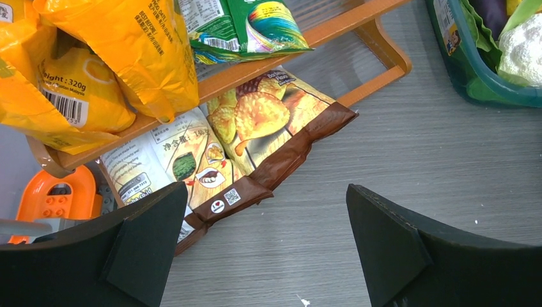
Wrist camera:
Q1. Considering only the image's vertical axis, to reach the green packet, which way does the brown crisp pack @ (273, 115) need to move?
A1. up

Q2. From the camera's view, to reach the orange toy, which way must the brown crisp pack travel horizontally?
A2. left

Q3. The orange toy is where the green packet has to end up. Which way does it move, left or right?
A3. left

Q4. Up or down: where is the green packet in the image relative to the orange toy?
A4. up

